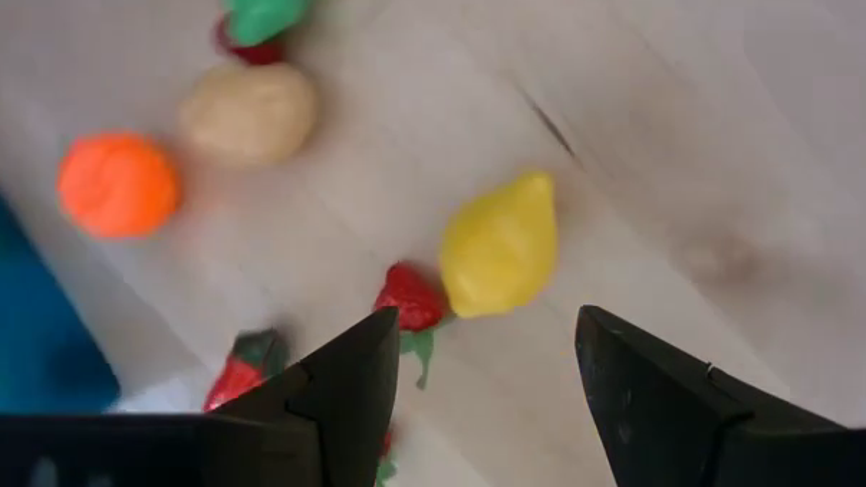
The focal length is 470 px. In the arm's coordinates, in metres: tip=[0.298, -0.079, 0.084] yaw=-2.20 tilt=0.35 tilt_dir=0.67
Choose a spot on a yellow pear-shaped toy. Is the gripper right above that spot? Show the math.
Yellow pear-shaped toy: at (497, 254)
Spot straight below the gripper: (533, 264)
Error right in the picture ≈ -0.012 m
Error up in the picture ≈ 0.003 m
Picture right, in the arm's axes = (cos(yaw), sin(yaw)) = (cos(-2.20), sin(-2.20)) = (-0.589, -0.808)
Picture up, in the arm's axes = (-sin(yaw), cos(yaw)) = (0.808, -0.589)
Move = error right × picture right + error up × picture up = -0.012 × (-0.589, -0.808) + 0.003 × (0.808, -0.589) = (0.009, 0.008) m
Target = tip + move = (0.298, -0.079) + (0.009, 0.008) = (0.307, -0.071) m
Distance to move = √(0.009² + 0.008²) = 0.012 m
Lined up (within 0.02 m)? 0.012 < 0.02, so yes
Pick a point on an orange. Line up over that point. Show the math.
Orange: at (118, 186)
Spot straight below the gripper: (533, 264)
Error right in the picture ≈ -0.189 m
Error up in the picture ≈ 0.021 m
Picture right, in the arm's axes = (cos(yaw), sin(yaw)) = (cos(-2.20), sin(-2.20)) = (-0.589, -0.808)
Picture up, in the arm's axes = (-sin(yaw), cos(yaw)) = (0.808, -0.589)
Move = error right × picture right + error up × picture up = -0.189 × (-0.589, -0.808) + 0.021 × (0.808, -0.589) = (0.128, 0.140) m
Target = tip + move = (0.298, -0.079) + (0.128, 0.140) = (0.426, 0.061) m
Distance to move = √(0.128² + 0.140²) = 0.190 m
Lined up to begin with (within 0.02 m)? 0.190 ≥ 0.02, so no
